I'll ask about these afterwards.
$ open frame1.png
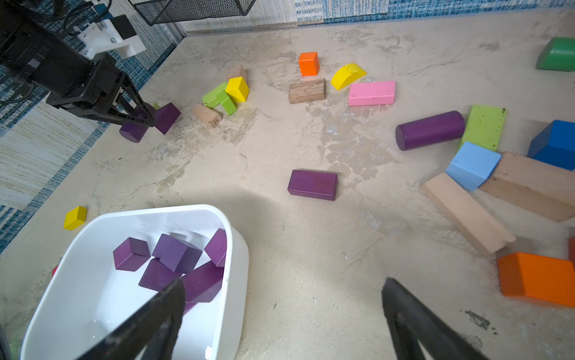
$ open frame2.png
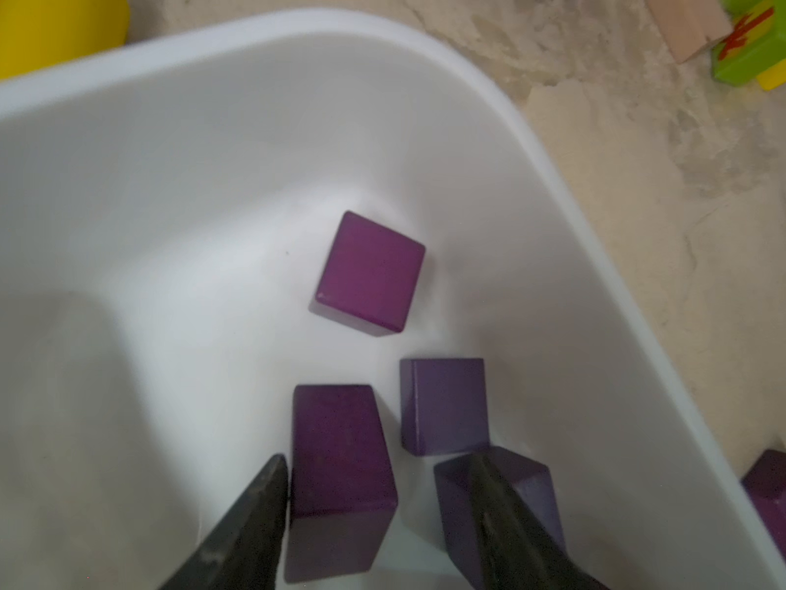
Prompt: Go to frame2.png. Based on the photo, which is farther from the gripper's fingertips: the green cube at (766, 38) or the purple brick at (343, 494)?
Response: green cube

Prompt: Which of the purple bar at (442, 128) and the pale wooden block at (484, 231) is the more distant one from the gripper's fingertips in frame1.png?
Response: purple bar

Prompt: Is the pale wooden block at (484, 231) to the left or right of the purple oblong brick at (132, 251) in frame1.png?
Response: right

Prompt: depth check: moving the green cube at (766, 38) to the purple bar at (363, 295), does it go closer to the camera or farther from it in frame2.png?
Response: closer

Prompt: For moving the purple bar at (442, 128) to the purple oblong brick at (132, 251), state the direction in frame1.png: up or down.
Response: down

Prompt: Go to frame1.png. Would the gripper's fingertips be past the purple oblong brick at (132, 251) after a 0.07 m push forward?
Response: No

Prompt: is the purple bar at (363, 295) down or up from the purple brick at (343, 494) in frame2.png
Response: up

